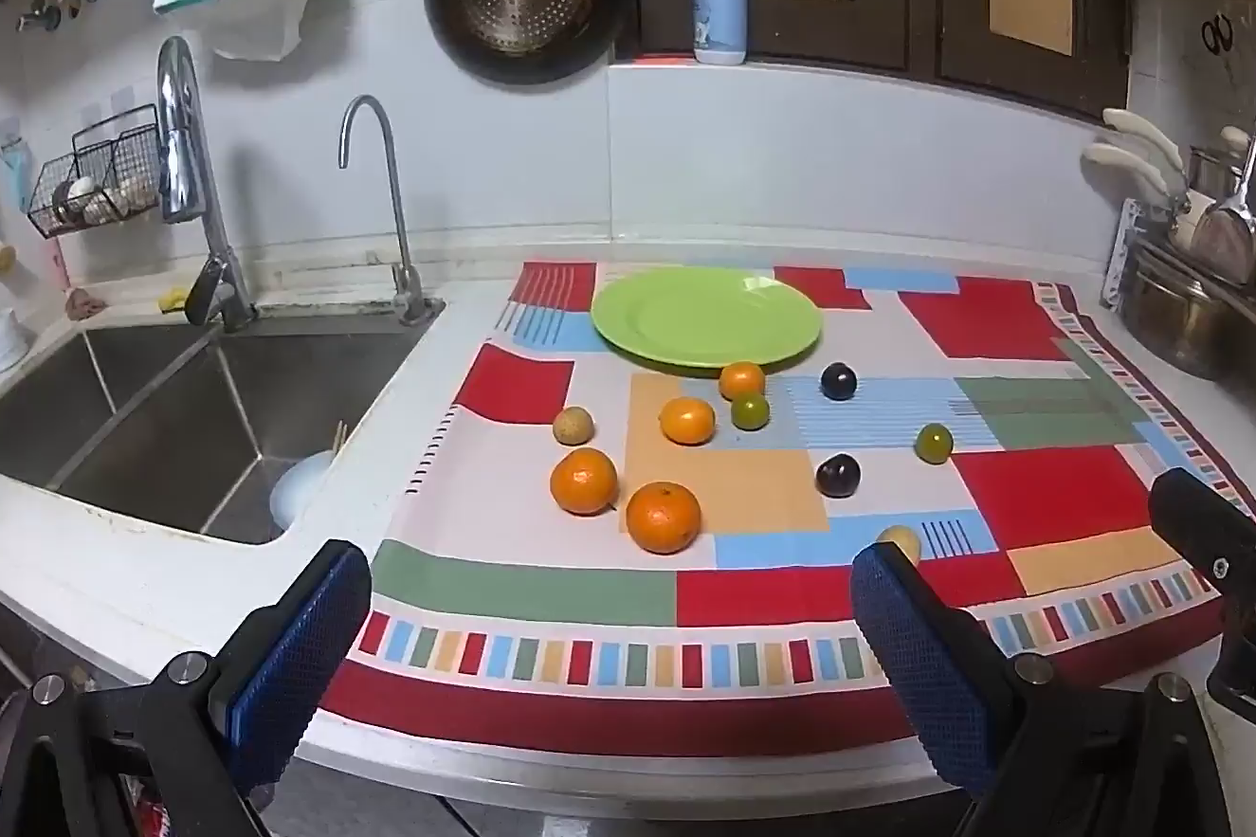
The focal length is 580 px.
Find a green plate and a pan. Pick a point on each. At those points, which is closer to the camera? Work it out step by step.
Green plate: at (672, 316), depth ≈ 56.0 cm
Pan: at (530, 12), depth ≈ 49.5 cm
Compare the depths: 49.5 < 56.0
Closer: pan
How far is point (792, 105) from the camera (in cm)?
56.2
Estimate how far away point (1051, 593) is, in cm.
25.2
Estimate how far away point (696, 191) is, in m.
0.63
